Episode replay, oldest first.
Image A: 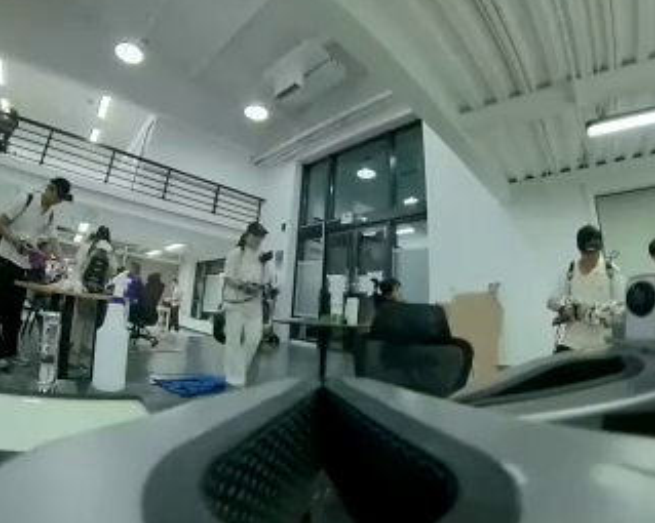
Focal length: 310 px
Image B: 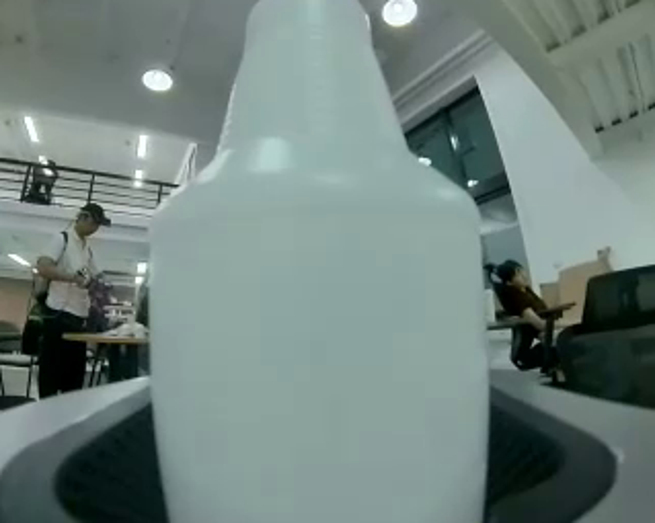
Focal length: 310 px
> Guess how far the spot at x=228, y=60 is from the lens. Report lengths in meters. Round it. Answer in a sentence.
I'd say 4.7 m.
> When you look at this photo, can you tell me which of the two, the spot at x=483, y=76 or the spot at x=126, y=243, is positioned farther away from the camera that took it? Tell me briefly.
The spot at x=126, y=243, I'd say.
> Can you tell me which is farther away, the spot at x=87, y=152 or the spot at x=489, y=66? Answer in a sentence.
The spot at x=87, y=152 is farther.
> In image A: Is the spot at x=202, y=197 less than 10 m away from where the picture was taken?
Yep
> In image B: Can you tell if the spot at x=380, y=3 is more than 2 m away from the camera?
Yep
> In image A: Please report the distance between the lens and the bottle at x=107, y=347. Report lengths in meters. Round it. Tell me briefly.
Maybe 0.6 m.
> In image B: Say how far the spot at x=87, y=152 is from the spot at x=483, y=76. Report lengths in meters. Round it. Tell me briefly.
~8.3 m
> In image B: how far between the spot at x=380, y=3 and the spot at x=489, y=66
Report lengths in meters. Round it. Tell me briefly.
Around 1.9 m, point to point.
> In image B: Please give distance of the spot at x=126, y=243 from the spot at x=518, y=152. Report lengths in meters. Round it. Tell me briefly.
Straight line: 6.3 m.
